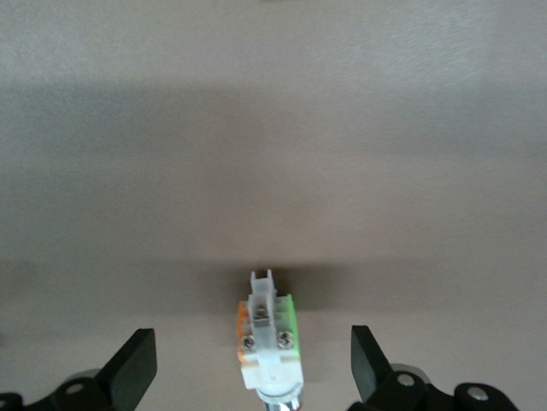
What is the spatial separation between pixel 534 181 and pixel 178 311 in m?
0.202

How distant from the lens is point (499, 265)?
18.4 cm

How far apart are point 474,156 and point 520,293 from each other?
0.092 meters

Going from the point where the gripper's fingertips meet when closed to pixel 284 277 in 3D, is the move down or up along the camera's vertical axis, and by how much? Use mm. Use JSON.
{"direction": "up", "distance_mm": 24}

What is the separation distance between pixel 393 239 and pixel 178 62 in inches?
5.35

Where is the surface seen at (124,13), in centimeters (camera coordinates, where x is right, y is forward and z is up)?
(-6.3, 13.6, 8.1)

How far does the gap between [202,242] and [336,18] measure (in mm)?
122

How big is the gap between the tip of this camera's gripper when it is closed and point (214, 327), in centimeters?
4.0

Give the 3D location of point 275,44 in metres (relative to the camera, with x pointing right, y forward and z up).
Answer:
(0.000, 0.142, 0.070)

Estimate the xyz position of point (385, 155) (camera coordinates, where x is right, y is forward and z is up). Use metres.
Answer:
(0.053, 0.160, 0.026)

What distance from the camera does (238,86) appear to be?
0.483ft

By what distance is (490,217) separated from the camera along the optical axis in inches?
6.81

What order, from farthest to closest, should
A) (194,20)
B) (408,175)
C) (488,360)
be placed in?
1. (488,360)
2. (408,175)
3. (194,20)

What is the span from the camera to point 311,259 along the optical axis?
7.05 inches

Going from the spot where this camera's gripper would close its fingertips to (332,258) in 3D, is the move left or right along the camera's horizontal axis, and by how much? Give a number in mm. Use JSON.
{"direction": "right", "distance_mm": 41}

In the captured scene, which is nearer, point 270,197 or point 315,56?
point 315,56

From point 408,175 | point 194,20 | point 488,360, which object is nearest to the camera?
point 194,20

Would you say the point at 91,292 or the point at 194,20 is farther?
the point at 91,292

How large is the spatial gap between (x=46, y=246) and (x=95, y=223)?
3.1 cm

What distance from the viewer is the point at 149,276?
18.1 cm

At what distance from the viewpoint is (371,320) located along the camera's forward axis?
195mm

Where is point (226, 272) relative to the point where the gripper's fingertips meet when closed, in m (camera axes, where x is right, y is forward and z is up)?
(-0.017, 0.017, 0.028)

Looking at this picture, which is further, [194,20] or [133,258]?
[133,258]

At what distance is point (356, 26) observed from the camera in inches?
5.50

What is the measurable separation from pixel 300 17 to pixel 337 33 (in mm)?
17

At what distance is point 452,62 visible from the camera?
0.146 metres

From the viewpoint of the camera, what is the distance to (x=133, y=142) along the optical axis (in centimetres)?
15.5
